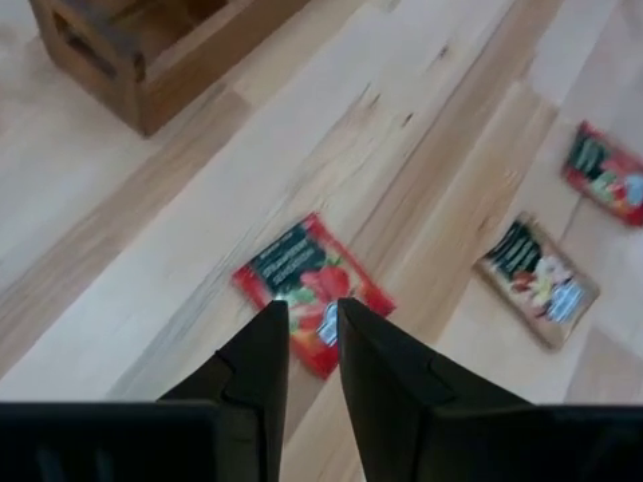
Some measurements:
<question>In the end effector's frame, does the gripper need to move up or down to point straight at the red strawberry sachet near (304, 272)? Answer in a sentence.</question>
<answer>For pointing at the red strawberry sachet near (304, 272), the required vertical shift in the gripper's own frame is down.</answer>
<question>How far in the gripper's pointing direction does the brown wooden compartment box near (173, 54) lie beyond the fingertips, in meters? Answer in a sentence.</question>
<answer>The axial distance from the jaws to the brown wooden compartment box near (173, 54) is 0.148 m.</answer>
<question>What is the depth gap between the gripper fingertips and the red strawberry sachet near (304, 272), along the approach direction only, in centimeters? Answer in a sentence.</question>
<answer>The approach depth from the fingertips to the red strawberry sachet near (304, 272) is about 13.5 cm.</answer>
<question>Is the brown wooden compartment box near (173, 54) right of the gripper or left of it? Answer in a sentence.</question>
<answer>From the hand's current position, the brown wooden compartment box near (173, 54) is to the left.</answer>
